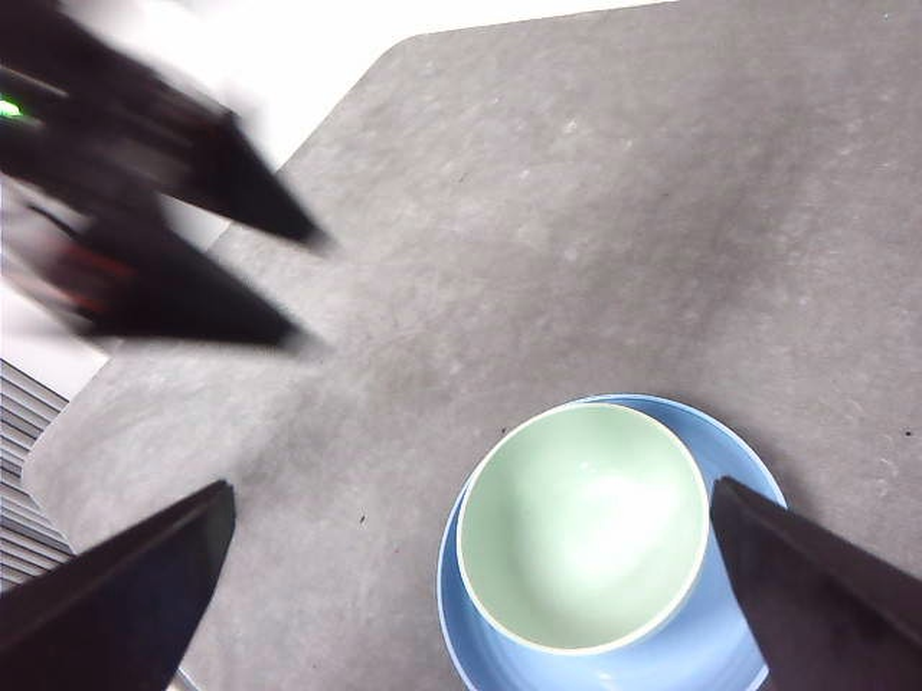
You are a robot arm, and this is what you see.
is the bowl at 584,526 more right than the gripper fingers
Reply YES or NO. YES
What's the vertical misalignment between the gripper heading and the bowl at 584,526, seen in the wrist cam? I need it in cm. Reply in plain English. It's 17 cm down.
